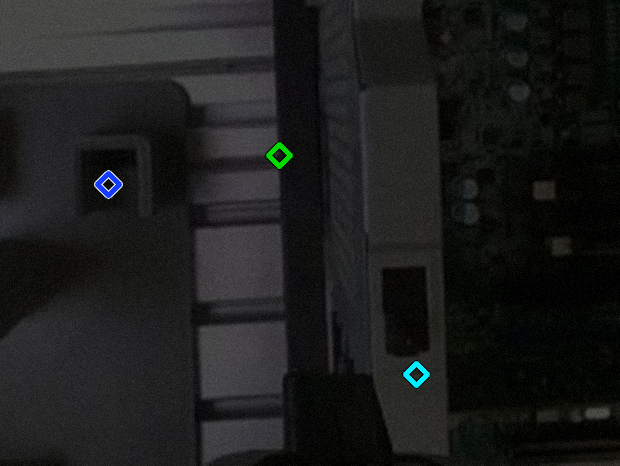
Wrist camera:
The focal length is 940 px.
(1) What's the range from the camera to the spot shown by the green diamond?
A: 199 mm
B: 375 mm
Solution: B
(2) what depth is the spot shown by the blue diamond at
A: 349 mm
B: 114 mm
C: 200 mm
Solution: A
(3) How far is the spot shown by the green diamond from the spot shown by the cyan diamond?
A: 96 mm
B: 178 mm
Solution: B
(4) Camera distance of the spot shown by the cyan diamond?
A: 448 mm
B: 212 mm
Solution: B
